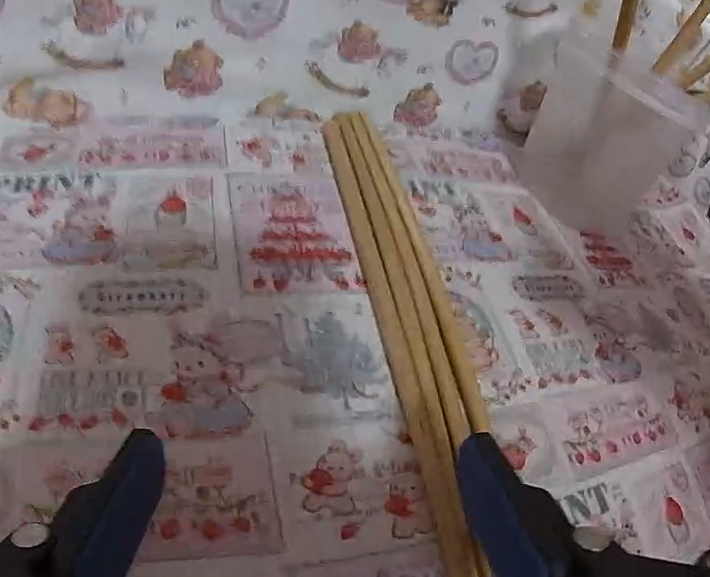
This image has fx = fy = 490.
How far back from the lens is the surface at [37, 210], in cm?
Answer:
About 17.0 centimetres.
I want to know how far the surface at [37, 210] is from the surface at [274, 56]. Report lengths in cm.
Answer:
About 13.5 centimetres.
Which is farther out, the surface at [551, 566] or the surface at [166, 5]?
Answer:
The surface at [166, 5].
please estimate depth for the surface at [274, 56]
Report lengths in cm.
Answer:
About 22.5 centimetres.
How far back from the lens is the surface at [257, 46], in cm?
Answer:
About 21.8 centimetres.
